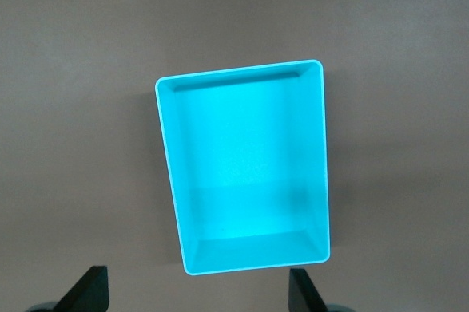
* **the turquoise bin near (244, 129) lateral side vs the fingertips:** Right.
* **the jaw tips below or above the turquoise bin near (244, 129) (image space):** Below.
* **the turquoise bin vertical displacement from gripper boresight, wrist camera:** Up by 7 centimeters.
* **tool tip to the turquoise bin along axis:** 39 centimeters.
